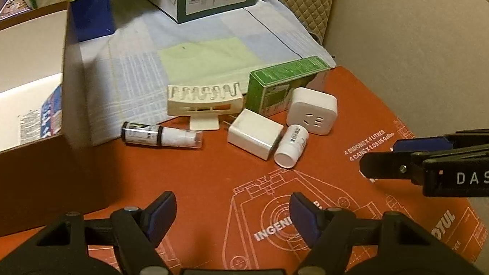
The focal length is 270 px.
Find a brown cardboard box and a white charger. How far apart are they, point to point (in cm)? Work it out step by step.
Brown cardboard box: at (17, 189), depth ≈ 15.7 cm
White charger: at (313, 109), depth ≈ 30.6 cm
Gap in the image plane ≈ 27.3 cm
Depth gap = 30.6 − 15.7 = 14.9 cm
Straight-line distance = √(gap in the image plane² + depth gap²) = √(27.3² + 14.9²) = 31.1 cm
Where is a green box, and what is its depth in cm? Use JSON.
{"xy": [271, 85], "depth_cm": 30.5}
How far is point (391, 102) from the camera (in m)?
0.85
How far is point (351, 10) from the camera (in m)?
0.85
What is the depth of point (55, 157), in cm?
15.9
